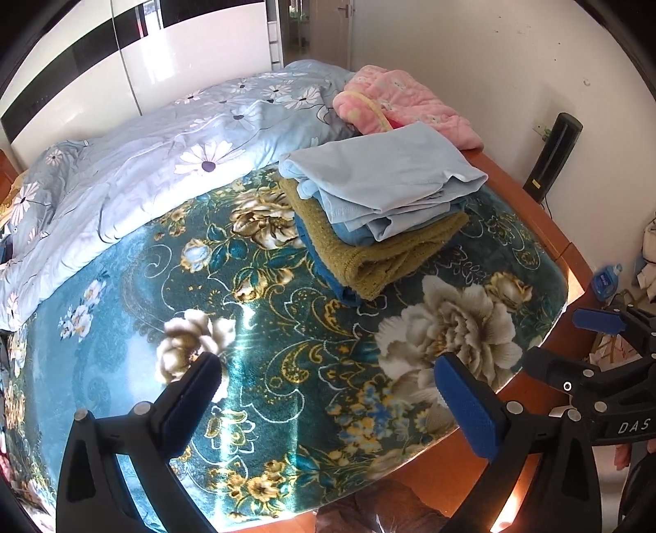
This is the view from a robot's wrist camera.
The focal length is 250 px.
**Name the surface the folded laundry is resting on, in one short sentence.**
It is resting on a bed with a floral cover.

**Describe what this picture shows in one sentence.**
Black gripper arms with blue pads reach towards a bed with a teal floral cover, a rumpled pale blue daisy-print duvet, a stack of folded fabrics and a bundle of pink fabric.

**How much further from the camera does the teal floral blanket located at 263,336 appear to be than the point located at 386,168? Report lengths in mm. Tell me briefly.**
76 millimetres farther.

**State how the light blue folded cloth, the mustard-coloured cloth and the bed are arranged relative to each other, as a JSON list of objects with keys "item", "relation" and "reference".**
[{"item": "light blue folded cloth", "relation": "on", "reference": "mustard-coloured cloth"}, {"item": "mustard-coloured cloth", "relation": "on", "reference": "bed"}]

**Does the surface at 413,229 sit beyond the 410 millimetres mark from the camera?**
No

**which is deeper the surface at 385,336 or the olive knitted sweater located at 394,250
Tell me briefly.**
It would be the surface at 385,336.

